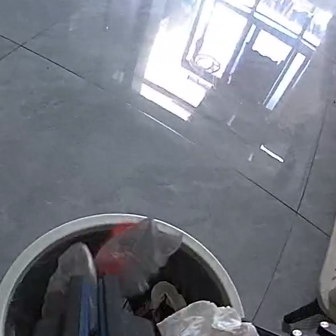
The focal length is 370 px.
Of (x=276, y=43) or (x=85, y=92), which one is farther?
(x=276, y=43)

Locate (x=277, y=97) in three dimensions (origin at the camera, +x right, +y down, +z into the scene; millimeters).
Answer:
(320, -203, 1018)

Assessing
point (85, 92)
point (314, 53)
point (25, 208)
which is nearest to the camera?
point (25, 208)

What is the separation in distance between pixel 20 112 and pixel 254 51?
2.522 feet

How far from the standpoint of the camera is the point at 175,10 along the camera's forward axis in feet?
3.784

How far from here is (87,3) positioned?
41.28 inches

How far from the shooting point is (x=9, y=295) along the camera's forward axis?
0.956ft

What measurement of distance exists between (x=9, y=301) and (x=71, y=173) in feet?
1.334

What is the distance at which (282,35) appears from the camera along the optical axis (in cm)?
128.0

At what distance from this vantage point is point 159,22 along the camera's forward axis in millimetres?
1079

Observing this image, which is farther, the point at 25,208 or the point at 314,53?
the point at 314,53

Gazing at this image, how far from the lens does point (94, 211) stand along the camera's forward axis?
2.130ft

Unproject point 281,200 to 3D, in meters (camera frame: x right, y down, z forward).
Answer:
(0.258, 0.069, 0.795)

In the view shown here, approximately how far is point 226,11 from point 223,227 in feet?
2.915

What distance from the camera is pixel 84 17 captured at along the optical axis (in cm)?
99.6

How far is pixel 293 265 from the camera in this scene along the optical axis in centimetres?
70.5

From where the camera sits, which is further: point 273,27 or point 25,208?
point 273,27

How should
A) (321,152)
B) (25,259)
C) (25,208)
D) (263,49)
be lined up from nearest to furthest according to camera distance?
(25,259)
(25,208)
(321,152)
(263,49)

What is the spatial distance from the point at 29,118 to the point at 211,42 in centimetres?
62.9

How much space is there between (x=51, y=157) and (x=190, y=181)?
28.4 cm

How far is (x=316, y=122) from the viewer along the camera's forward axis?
1.014 metres

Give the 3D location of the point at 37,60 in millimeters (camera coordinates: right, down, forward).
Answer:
(-313, -270, 839)

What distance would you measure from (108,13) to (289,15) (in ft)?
2.701
